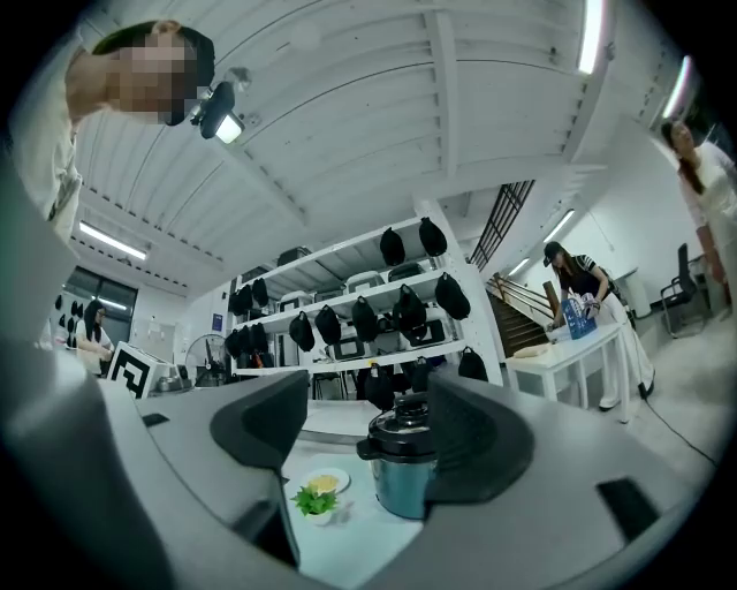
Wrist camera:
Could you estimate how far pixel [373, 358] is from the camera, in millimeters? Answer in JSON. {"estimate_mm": 970}
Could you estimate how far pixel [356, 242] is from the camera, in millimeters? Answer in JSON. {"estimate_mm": 1274}
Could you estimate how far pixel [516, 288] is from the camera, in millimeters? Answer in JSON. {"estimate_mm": 3972}
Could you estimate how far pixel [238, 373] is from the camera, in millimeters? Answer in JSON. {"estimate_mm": 1314}
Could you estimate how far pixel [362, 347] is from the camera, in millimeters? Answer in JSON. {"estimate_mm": 1208}
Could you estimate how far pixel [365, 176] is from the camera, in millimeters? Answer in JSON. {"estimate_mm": 1840}
